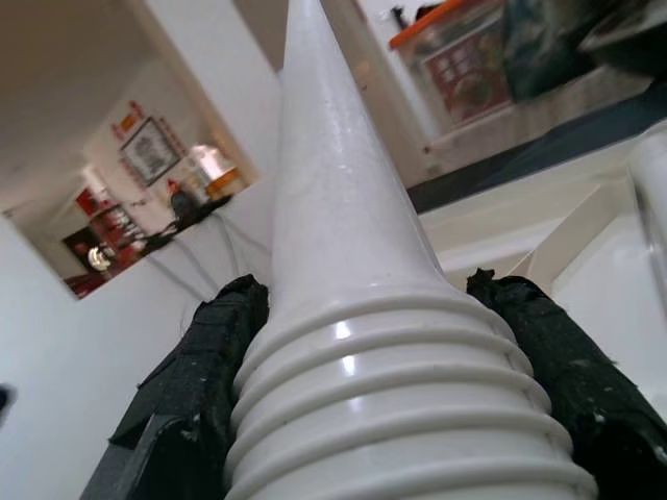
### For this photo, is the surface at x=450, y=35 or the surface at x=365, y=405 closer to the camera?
the surface at x=365, y=405

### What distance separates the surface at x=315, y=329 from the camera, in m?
0.065 meters

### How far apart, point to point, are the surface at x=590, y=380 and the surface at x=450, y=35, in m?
1.127 meters

